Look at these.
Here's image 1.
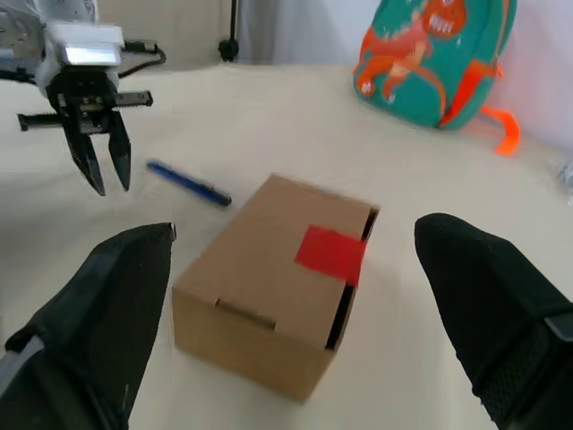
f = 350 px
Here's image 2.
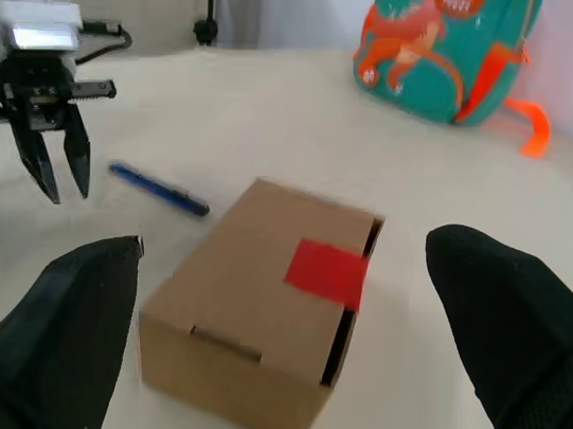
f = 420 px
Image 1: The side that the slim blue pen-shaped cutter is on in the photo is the left.
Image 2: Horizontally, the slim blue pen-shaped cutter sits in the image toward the left.
